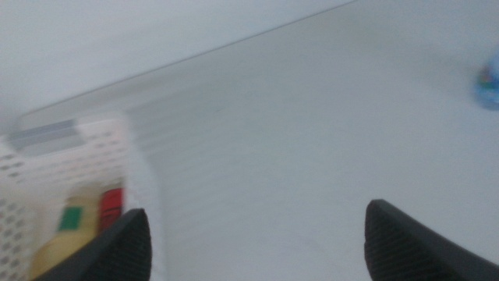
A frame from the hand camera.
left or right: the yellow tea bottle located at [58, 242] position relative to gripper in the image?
Left
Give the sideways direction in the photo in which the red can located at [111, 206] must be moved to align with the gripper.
Right
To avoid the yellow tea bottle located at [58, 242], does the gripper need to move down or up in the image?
Up
